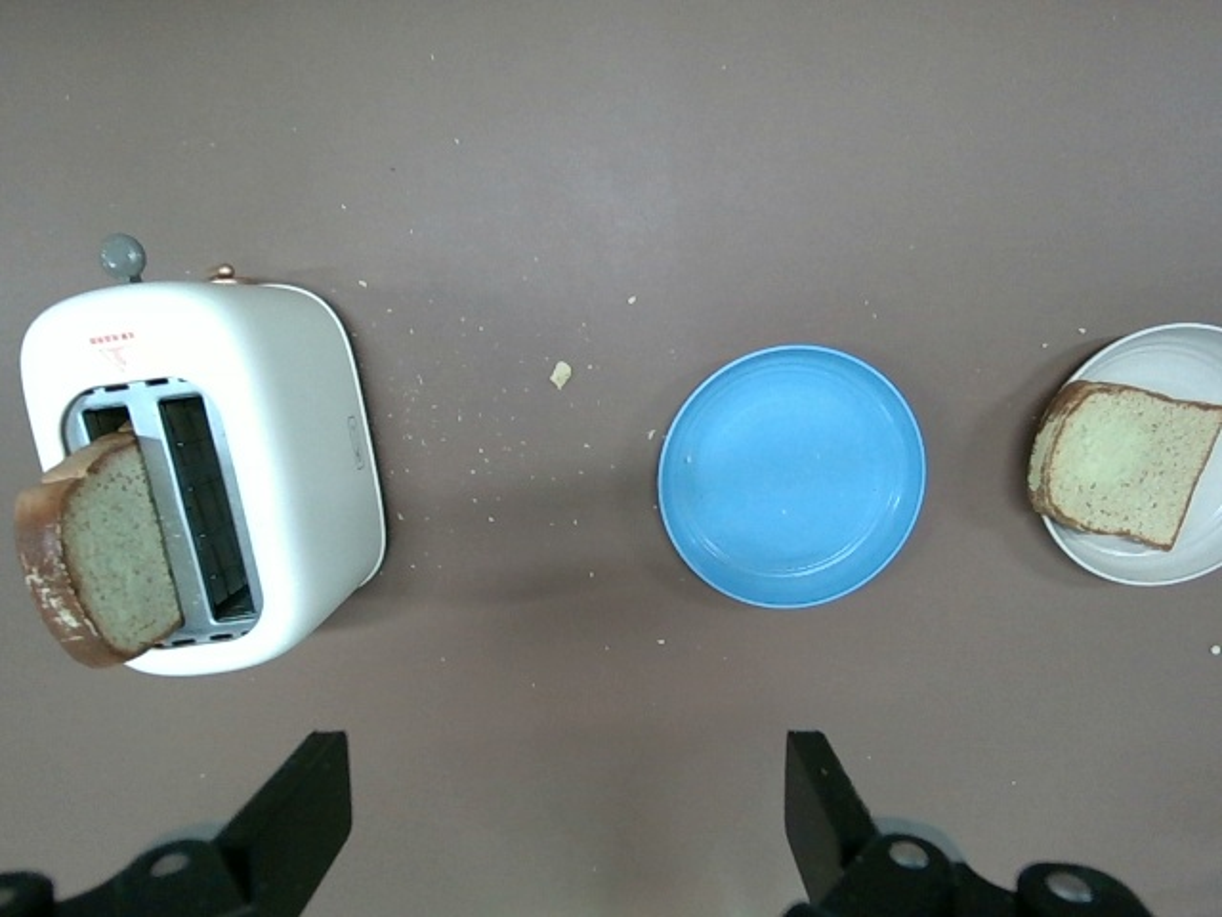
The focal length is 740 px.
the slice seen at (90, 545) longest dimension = 105mm.
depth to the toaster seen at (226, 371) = 392mm.
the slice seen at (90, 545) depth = 353mm.
